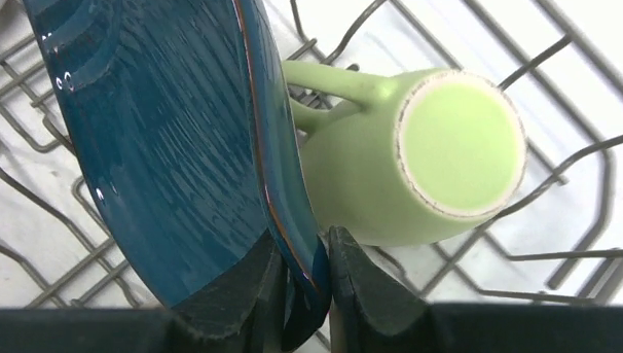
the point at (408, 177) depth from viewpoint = 0.158 m.
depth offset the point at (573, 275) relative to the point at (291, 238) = 0.167 m.
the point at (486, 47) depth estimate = 0.304 m.
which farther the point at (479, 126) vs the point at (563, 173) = The point at (563, 173).
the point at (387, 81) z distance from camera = 0.171 m.
